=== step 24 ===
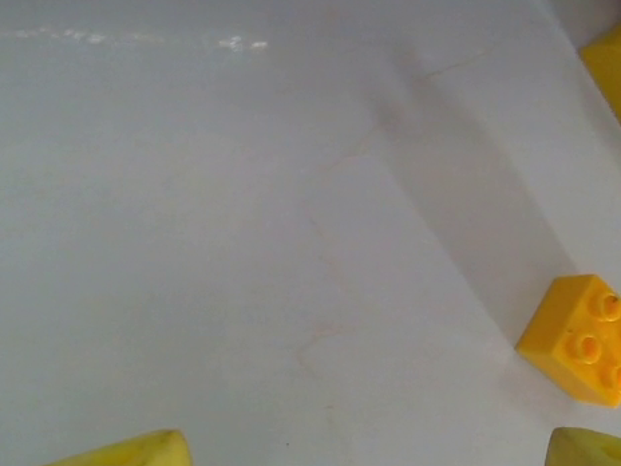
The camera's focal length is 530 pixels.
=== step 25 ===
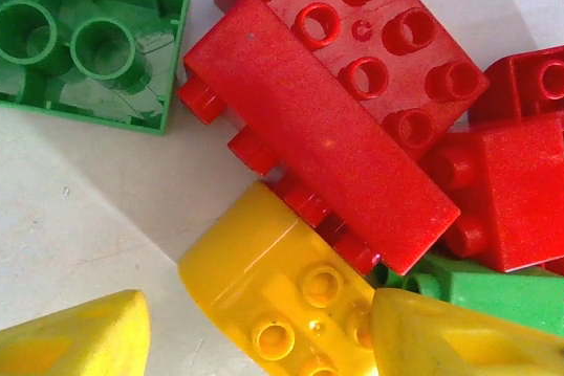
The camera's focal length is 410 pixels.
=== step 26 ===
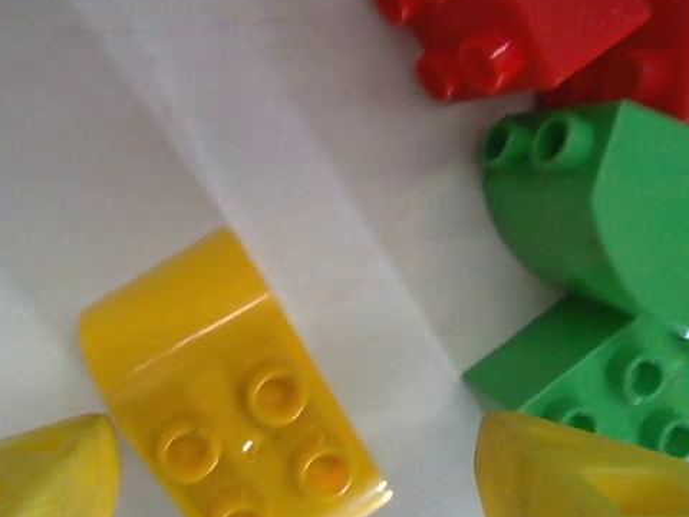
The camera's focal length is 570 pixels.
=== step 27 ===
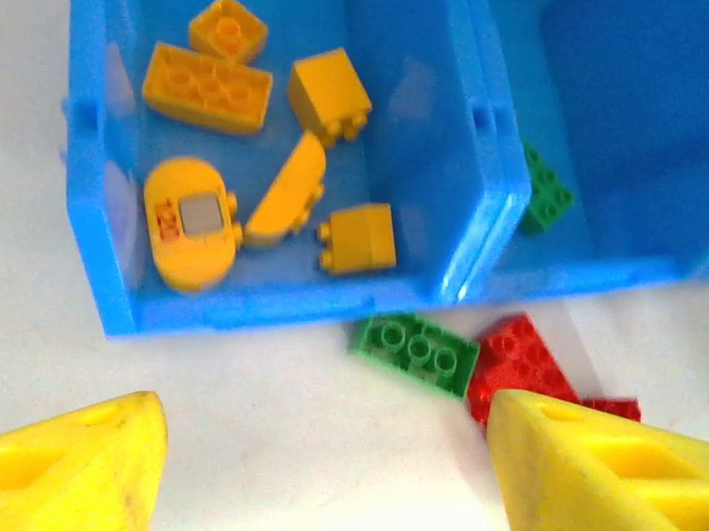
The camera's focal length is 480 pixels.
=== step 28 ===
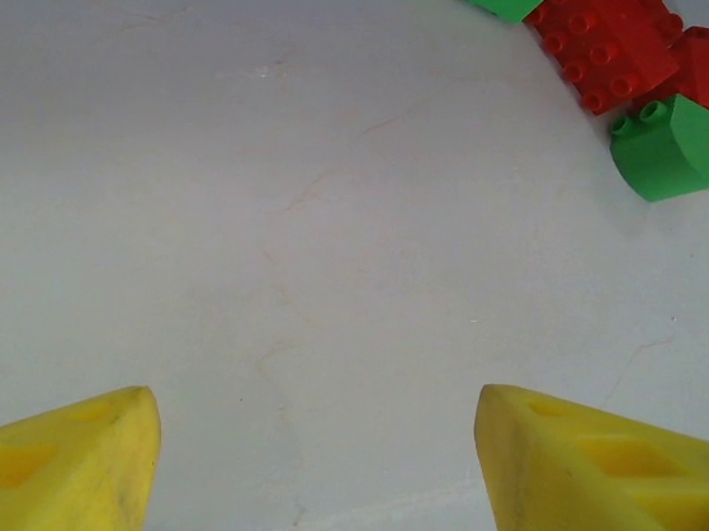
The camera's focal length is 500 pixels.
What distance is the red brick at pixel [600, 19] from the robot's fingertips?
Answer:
8.1 in
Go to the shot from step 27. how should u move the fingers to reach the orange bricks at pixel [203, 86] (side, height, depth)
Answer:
2.5 in left, then 1.4 in up, then 7.6 in forward
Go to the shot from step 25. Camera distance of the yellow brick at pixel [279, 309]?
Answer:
3.7 in
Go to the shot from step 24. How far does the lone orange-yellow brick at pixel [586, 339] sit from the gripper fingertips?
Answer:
3.9 in
